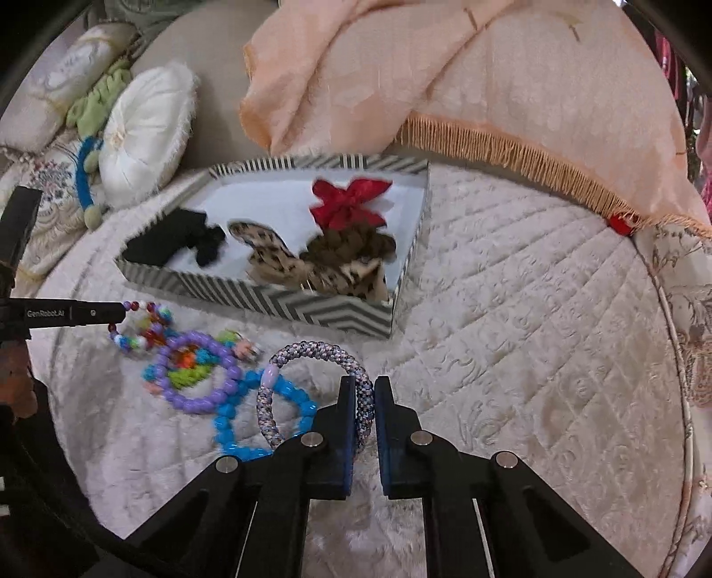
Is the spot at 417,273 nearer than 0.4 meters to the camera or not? yes
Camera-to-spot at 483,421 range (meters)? 0.136 meters
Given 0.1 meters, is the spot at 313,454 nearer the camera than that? yes
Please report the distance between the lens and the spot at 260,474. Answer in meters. 0.063 meters
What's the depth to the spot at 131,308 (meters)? 0.183 meters
